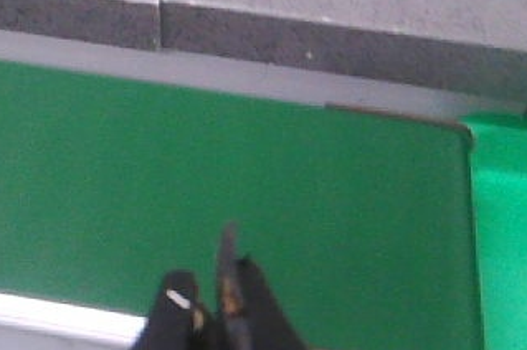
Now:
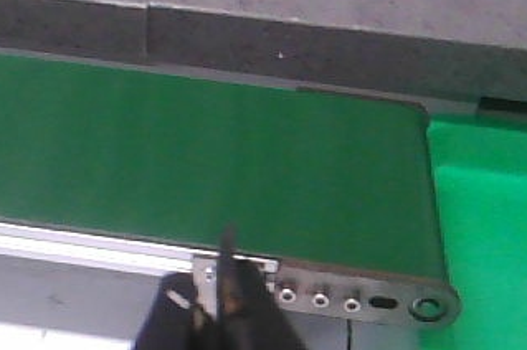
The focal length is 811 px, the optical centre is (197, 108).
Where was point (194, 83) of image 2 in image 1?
[212, 99]
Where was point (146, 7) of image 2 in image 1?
[158, 3]
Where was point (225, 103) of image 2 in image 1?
[246, 127]
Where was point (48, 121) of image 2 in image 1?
[51, 157]
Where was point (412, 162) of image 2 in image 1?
[452, 211]
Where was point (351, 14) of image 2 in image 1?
[390, 8]
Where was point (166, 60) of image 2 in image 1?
[182, 54]
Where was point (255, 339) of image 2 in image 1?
on the gripper
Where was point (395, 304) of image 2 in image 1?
out of view
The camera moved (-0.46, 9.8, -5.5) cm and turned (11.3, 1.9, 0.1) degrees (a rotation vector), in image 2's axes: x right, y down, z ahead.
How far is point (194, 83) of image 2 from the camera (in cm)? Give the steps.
Match in image 1: (212, 99)
Lens distortion: small
Corrected for the turn = (212, 99) rotated by (-11.3, -1.9, -0.1) degrees = (185, 261)
Parallax in y = 261 - 83 = 178 px
Pixels from centre = 261 - 108 = 153 px
Depth = (focal length * move down - pixels from centre * move ahead) / parallax = (811 * 9.8 - 153 * (-5.5)) / 178 = (7947.8 - (-841.5)) / 178 = 8789.3 / 178 = 49.4 cm
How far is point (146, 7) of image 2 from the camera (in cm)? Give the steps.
Match in image 1: (158, 3)
Lens distortion: small
Corrected for the turn = (158, 3) rotated by (-11.3, -1.9, -0.1) degrees = (131, 164)
Parallax in y = 164 - 7 = 157 px
Pixels from centre = 164 - 108 = 56 px
Depth = (focal length * move down - pixels from centre * move ahead) / parallax = (811 * 9.8 - 56 * (-5.5)) / 157 = (7947.8 - (-308)) / 157 = 8255.8 / 157 = 52.6 cm
